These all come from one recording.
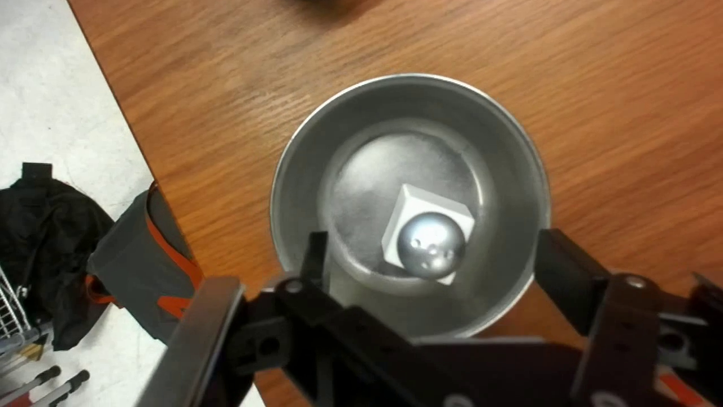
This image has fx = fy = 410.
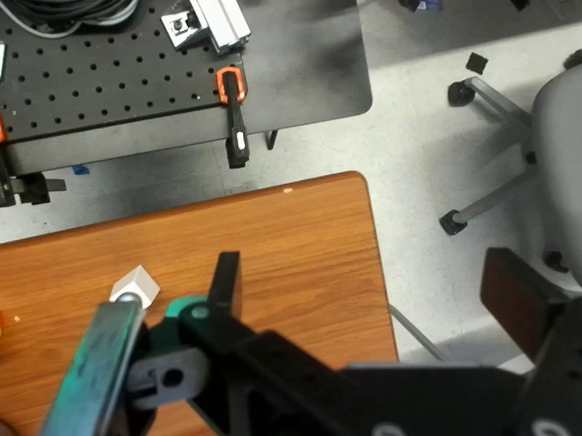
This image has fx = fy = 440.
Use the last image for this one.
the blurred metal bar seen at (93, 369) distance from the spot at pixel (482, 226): 144.3 centimetres.
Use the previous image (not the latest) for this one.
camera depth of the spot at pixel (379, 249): 22.4 centimetres.
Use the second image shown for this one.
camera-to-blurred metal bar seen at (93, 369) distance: 9.3 centimetres.
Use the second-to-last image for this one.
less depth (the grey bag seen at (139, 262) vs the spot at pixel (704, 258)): The spot at pixel (704, 258).
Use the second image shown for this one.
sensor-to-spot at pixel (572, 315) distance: 11.3 centimetres.
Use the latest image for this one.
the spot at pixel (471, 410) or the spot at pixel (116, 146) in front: The spot at pixel (471, 410).
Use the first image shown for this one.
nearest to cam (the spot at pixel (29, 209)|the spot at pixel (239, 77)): The spot at pixel (239, 77).
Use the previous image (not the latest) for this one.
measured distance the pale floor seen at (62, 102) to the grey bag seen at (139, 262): 47.9 centimetres.
